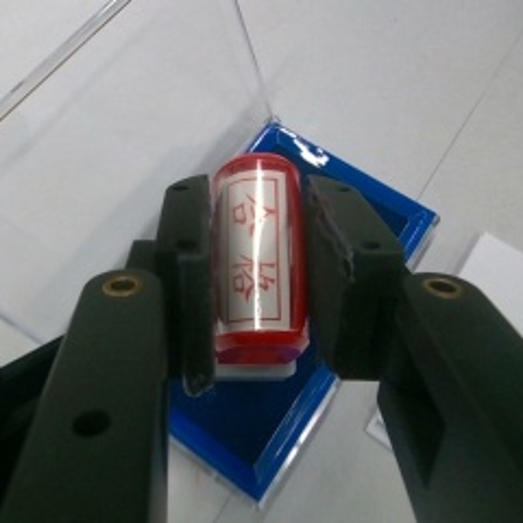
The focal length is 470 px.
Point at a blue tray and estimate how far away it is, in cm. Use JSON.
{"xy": [242, 426], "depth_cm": 16.7}
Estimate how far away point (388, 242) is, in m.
0.086
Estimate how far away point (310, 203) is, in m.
0.108
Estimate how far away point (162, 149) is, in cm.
22.5
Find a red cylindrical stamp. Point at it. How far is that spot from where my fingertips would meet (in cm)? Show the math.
Where the fingertips would meet: at (245, 241), depth ≈ 10.8 cm
Red cylindrical stamp: at (260, 330), depth ≈ 10.0 cm
Ahead = object depth - fingertip depth = 10.0 - 10.8 = -0.8 cm
Right of the fingertips ≈ 0.3 cm
Down from the fingertips ≈ 1.9 cm
Distance = √(ahead² + right² + down²) = √((-0.8)² + 0.3² + 1.9²) = 2.1 cm
